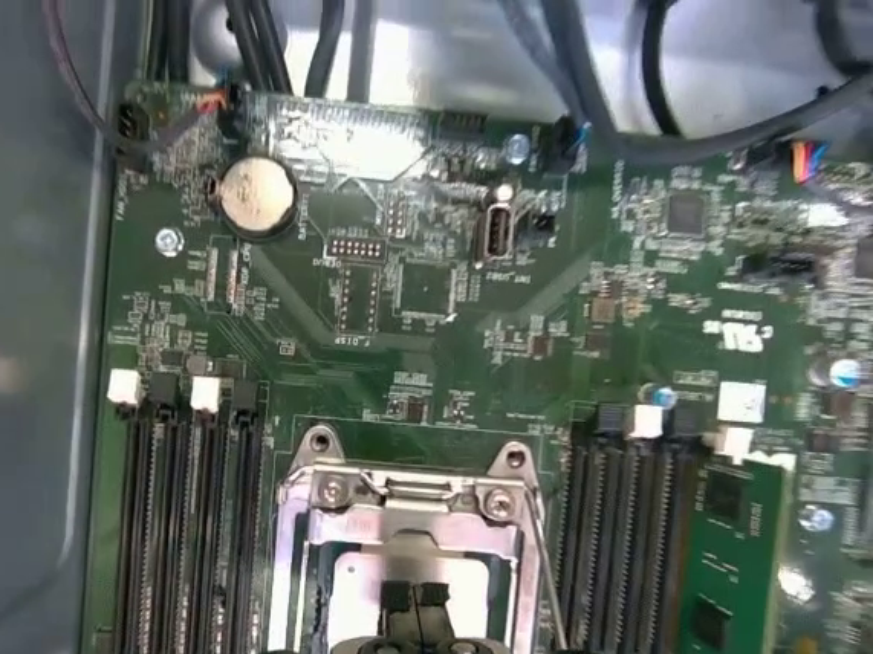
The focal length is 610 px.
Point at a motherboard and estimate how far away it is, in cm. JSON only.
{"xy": [447, 336], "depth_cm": 17.3}
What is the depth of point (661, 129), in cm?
18.1
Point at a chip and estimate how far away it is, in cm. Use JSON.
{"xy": [687, 205], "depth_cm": 17.5}
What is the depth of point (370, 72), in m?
0.184
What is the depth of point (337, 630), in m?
0.163
